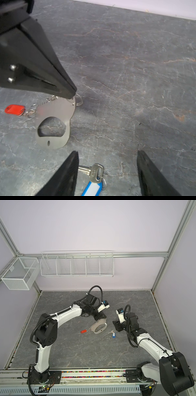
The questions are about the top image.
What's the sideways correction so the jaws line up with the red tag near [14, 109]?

21.8 centimeters left, approximately.

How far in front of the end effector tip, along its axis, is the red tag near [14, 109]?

Around 15.8 centimeters to go.

